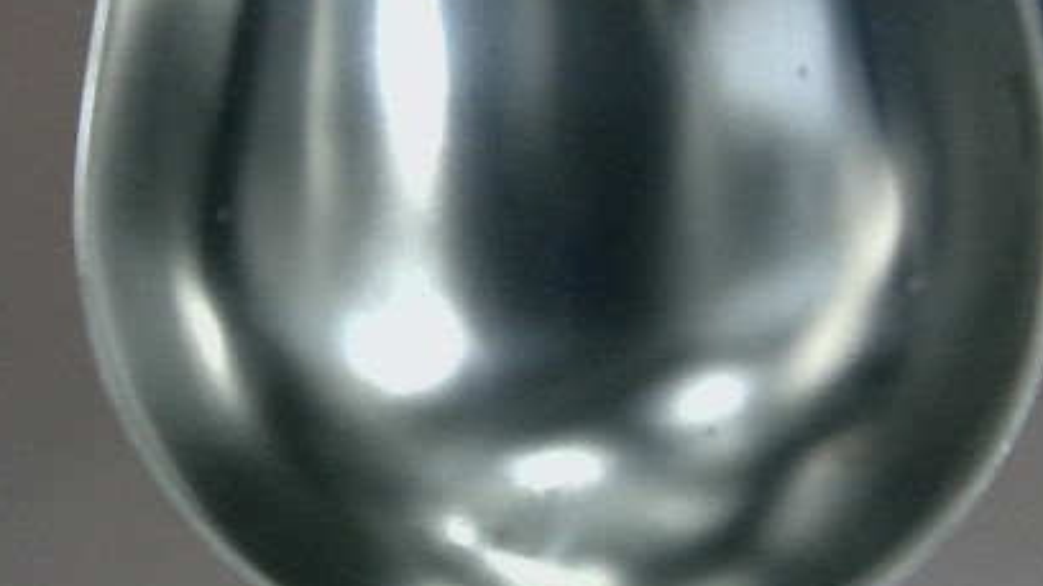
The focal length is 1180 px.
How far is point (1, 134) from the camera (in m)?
0.33
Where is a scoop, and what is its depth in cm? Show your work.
Location: (573, 200)
Edges: (106, 378), (1036, 378)
Size in the image = 1036 - 106 = 930 px
Real size ≈ 11.6 cm
Depth = focal length * real size / size in the image = 1180 * 11.6 / 930 = 14.7 cm
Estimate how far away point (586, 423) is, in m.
0.15
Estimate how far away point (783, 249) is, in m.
0.15
